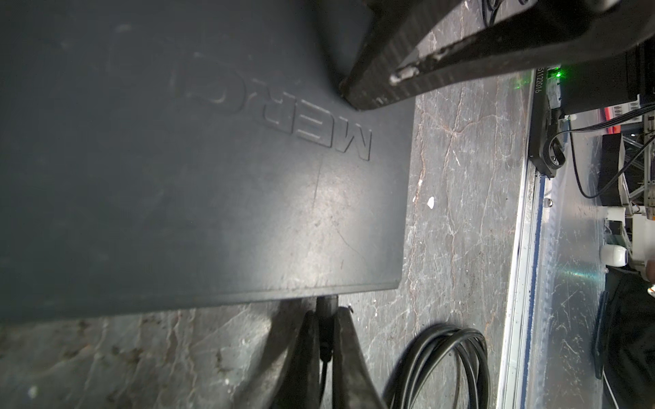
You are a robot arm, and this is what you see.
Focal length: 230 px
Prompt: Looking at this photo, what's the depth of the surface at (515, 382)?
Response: 23.3 cm.

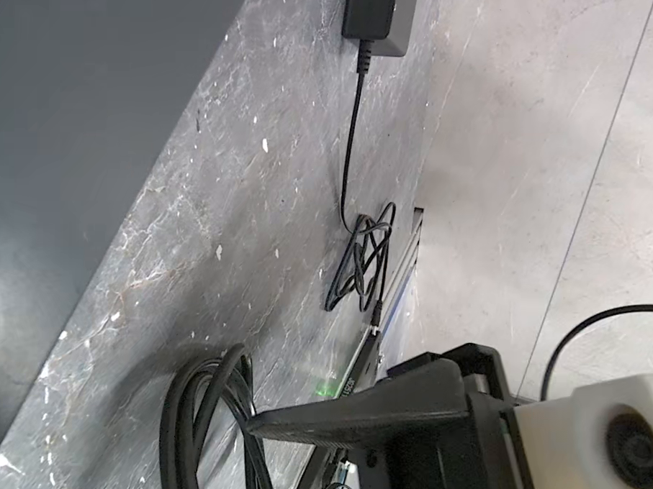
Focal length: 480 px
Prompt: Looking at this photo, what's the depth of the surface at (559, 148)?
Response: 59.9 cm.

